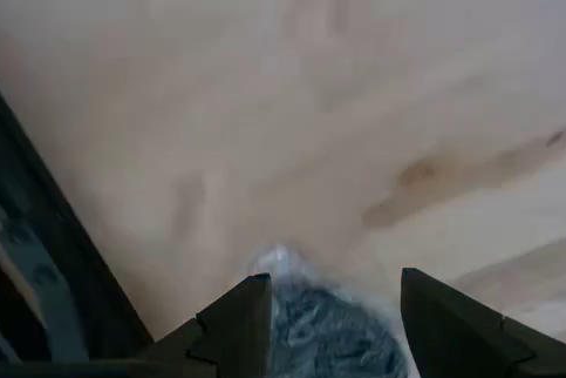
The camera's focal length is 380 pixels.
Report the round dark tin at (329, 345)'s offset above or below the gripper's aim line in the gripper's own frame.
down: 7.4 cm
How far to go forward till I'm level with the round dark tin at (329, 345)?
6.4 cm
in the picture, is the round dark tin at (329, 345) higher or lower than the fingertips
lower
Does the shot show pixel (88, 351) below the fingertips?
yes
